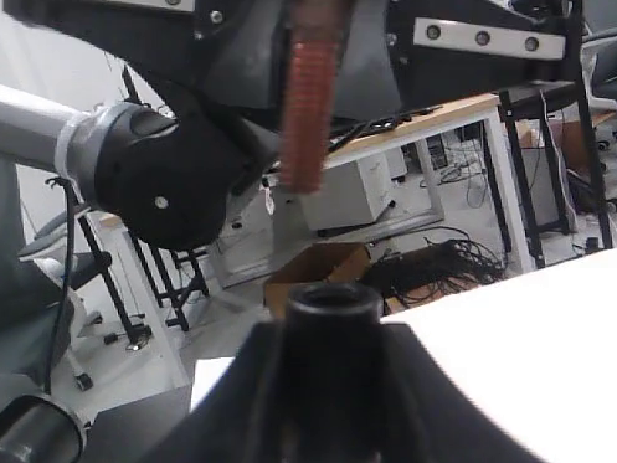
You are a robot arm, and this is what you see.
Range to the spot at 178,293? Somewhere near 296.9 cm.
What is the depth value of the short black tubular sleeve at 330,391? The short black tubular sleeve at 330,391 sits about 10.8 cm away.
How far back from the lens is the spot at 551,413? It's roughly 50.2 cm from the lens.
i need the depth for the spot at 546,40 It's roughly 18.0 cm from the lens.
